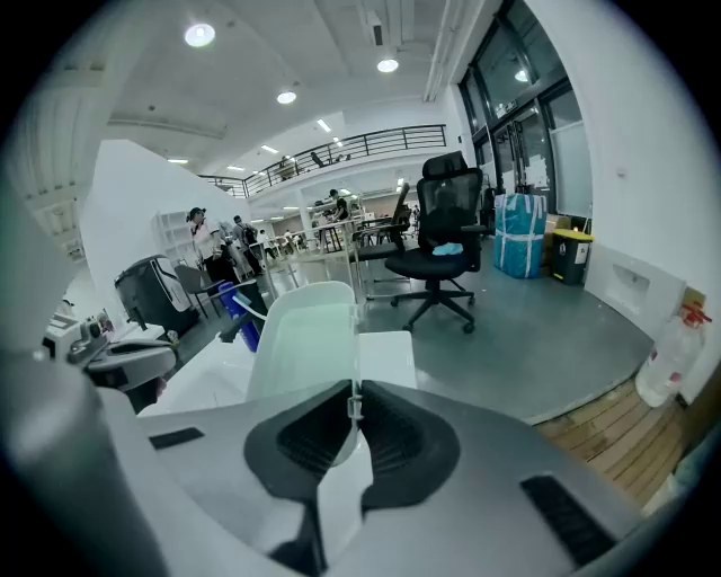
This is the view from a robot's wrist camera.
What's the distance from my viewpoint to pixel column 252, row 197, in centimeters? 469.9 cm
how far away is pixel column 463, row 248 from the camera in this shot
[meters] 0.946 m
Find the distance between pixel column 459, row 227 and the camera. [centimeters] 99.7 cm
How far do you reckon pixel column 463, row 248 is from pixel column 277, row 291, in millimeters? 2278 mm
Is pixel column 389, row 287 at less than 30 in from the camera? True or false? false
